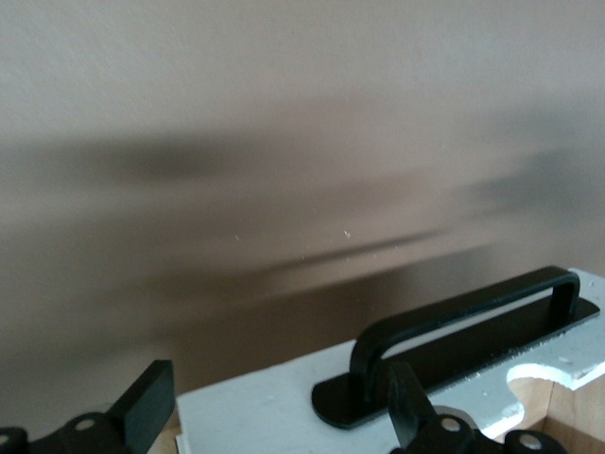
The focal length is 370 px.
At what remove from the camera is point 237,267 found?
28.7cm

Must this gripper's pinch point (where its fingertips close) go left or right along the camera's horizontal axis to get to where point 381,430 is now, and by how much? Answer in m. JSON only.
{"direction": "right", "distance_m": 0.045}

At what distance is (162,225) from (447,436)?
0.700ft

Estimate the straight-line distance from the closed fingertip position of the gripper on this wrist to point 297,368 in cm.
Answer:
3.7

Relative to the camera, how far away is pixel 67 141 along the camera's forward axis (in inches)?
8.32

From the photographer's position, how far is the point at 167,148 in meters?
0.238

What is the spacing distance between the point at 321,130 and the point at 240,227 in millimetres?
98

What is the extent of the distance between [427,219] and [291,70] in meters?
0.200

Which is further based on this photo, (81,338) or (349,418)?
(81,338)

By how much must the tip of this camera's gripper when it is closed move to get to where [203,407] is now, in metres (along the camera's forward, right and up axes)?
(0.011, -0.039, -0.022)

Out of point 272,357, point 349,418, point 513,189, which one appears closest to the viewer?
point 349,418

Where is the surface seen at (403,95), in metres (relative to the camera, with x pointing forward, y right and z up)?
(0.310, 0.083, 0.115)

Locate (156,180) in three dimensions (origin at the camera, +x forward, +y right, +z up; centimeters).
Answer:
(24.0, -9.8, 3.3)

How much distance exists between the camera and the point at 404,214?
35.1 centimetres

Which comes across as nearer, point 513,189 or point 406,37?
point 406,37

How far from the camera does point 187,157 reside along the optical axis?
9.65 inches

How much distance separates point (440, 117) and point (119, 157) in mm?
271

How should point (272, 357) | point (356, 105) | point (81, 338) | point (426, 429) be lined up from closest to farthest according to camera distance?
point (426, 429), point (81, 338), point (356, 105), point (272, 357)

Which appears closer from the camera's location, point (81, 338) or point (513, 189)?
point (81, 338)

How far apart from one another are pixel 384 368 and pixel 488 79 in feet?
0.988

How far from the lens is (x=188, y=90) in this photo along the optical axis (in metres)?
0.233

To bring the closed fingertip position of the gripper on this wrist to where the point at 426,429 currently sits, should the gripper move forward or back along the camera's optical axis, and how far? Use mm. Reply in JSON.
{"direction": "back", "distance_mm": 62}

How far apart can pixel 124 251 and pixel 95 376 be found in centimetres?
9.7

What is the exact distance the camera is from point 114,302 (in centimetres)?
25.2

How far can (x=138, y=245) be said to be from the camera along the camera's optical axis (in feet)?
0.813

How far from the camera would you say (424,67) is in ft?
1.022

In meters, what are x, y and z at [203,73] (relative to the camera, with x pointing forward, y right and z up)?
(0.234, -0.065, 0.101)
